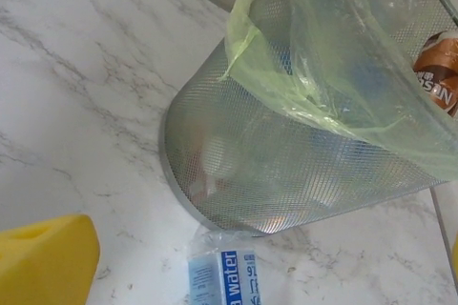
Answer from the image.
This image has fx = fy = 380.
Question: Is the fingertip distance to the bin located at (282, 165) shorter than 40 cm?
Answer: yes

